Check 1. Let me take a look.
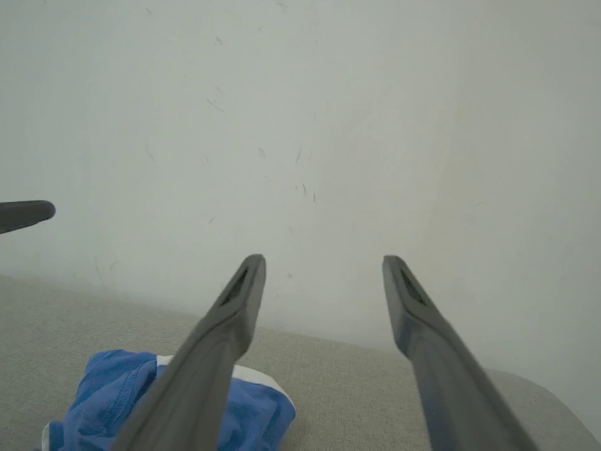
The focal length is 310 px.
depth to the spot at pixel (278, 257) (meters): 0.56
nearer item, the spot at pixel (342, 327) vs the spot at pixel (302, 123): spot at pixel (302, 123)
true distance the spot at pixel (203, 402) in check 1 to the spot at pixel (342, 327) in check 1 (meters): 0.54
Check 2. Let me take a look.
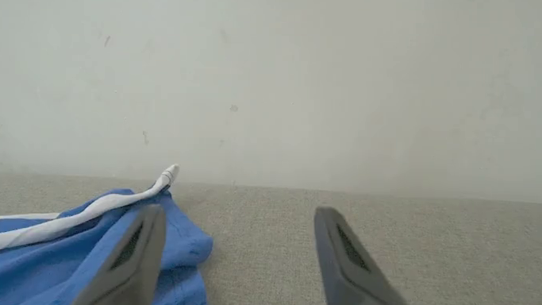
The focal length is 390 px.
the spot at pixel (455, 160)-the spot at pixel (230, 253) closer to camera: spot at pixel (230, 253)
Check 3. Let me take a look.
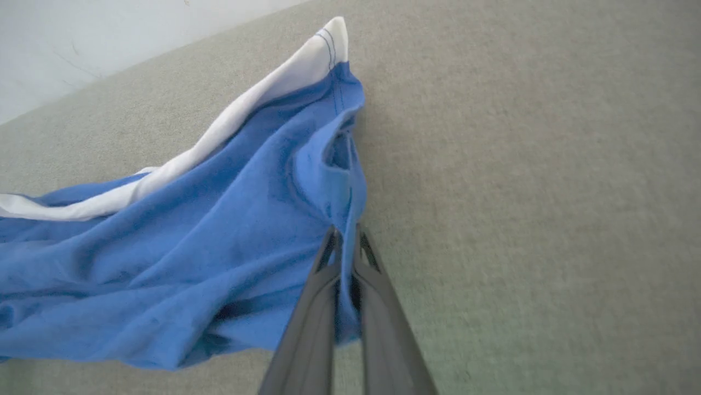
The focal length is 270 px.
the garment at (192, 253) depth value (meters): 0.13
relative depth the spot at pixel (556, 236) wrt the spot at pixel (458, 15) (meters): -0.08
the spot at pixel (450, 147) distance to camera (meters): 0.15
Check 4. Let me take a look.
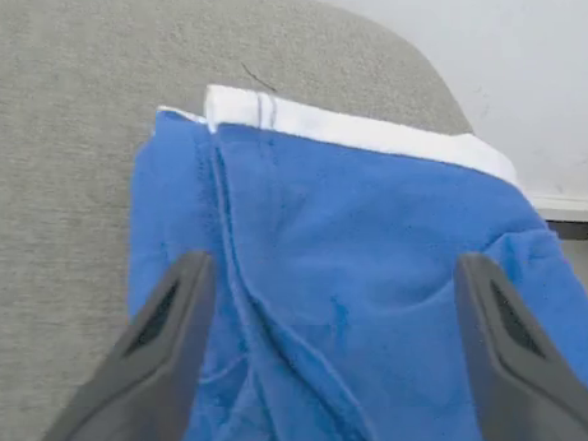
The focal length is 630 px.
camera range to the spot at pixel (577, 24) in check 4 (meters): 0.52
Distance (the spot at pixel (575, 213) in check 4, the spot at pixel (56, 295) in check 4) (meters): 0.69
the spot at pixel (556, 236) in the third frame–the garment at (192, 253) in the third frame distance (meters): 0.17
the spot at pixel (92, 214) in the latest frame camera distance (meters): 0.23
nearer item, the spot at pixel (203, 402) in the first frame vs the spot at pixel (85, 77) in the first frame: spot at pixel (203, 402) in the first frame
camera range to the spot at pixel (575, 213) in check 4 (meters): 0.75
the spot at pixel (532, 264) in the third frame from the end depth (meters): 0.31
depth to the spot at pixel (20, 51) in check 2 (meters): 0.48
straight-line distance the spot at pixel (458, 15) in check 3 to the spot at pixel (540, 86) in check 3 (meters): 0.09
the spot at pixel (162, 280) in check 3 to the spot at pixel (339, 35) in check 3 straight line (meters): 0.16
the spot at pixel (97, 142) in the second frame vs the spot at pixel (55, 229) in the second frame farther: spot at pixel (97, 142) in the second frame
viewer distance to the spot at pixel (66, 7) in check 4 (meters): 0.30
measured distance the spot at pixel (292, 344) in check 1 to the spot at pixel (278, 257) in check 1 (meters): 0.18
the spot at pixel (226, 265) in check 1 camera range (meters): 0.59
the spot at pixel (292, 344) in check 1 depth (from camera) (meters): 0.42
